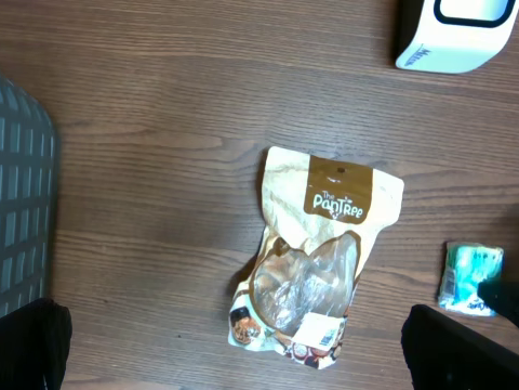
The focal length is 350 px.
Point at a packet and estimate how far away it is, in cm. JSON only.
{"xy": [330, 199], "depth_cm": 35.3}
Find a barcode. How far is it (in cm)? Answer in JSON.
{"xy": [328, 337], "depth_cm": 37.3}
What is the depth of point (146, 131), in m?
0.391
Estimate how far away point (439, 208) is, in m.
0.399
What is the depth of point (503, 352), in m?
0.067
